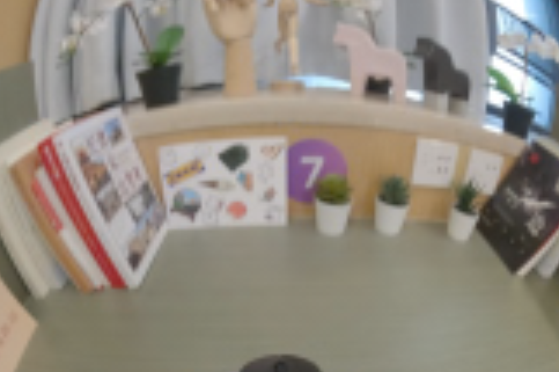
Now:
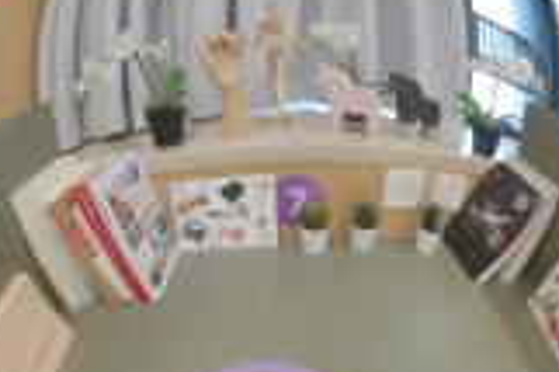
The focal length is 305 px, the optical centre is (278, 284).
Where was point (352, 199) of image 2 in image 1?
[377, 173]
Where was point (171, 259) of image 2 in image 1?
[157, 238]
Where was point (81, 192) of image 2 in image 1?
[46, 148]
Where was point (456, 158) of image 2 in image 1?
[491, 134]
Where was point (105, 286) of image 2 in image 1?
[74, 269]
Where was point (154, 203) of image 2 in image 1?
[139, 169]
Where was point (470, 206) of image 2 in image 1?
[506, 189]
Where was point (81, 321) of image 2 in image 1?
[46, 311]
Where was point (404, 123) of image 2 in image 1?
[433, 92]
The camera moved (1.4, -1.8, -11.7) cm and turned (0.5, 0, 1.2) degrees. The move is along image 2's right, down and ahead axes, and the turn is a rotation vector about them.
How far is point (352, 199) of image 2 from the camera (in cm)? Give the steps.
In image 1: (377, 173)
Lens distortion: too large to triangulate
Estimated depth ≈ 60.0 cm
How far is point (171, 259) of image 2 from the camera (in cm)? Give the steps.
In image 1: (157, 238)
Lens distortion: too large to triangulate
Estimated depth ≈ 59.5 cm
